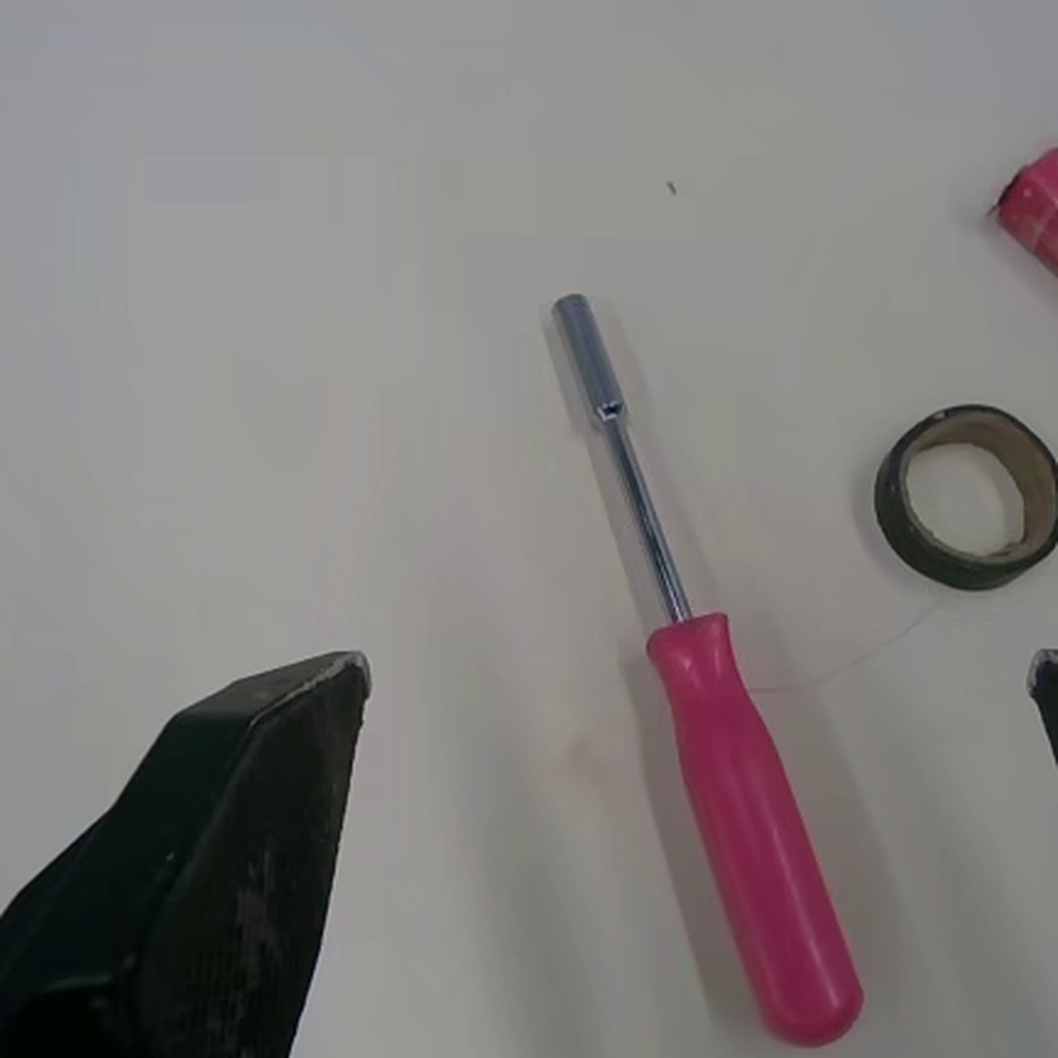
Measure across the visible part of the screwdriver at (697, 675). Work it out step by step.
Physical span ≈ 17.9 cm
Opposite edges: (565, 297), (825, 1041)
Apparent span = √((825 − 565)² + (1041 − 297)²) = 788 px
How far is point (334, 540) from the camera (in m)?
0.227
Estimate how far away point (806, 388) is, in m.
0.241
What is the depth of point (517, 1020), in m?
0.198
